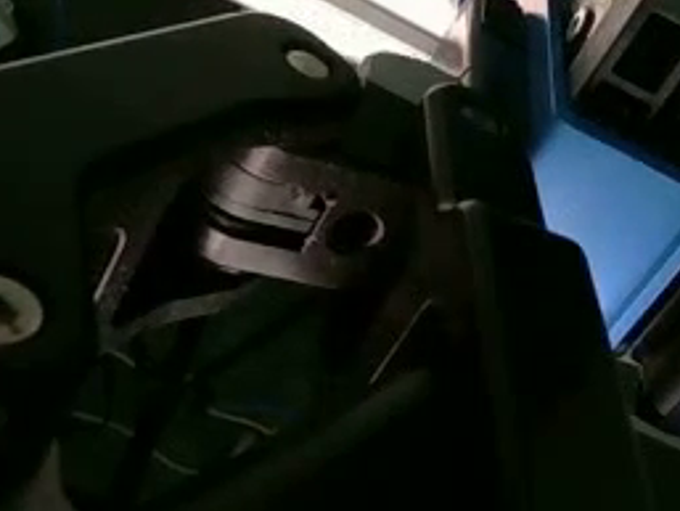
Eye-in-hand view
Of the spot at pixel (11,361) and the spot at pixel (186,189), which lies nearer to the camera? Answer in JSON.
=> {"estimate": "spot at pixel (11,361)"}
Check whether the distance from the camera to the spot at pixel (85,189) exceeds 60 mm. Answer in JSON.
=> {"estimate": true}
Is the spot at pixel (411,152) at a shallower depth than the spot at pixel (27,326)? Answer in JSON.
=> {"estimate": false}
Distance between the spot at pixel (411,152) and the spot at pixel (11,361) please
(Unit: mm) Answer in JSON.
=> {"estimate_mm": 57}
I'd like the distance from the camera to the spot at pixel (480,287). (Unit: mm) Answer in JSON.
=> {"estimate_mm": 87}
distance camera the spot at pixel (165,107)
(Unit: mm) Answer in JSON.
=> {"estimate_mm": 96}
